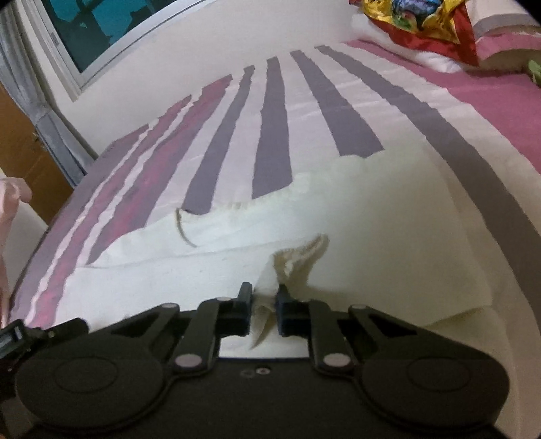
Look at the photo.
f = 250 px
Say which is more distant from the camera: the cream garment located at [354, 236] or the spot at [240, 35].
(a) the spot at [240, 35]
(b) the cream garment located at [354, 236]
(a)
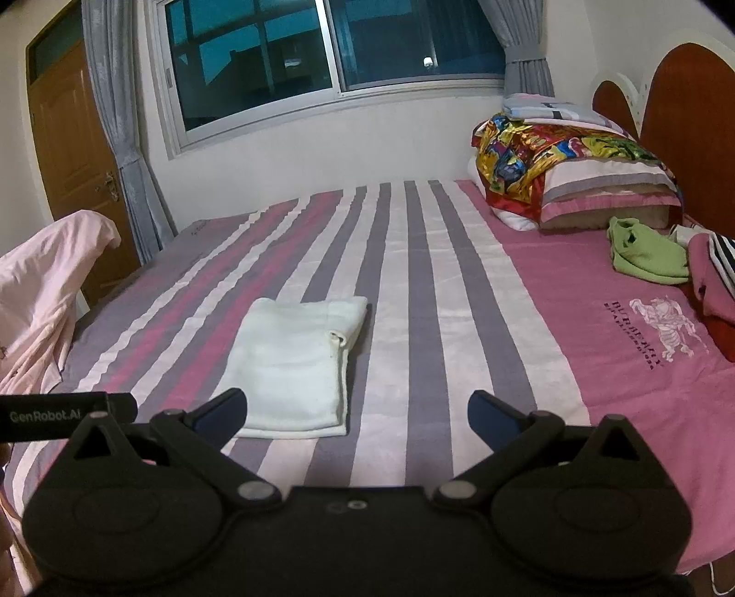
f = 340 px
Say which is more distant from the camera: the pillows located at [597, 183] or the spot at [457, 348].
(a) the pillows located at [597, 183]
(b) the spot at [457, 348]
(a)
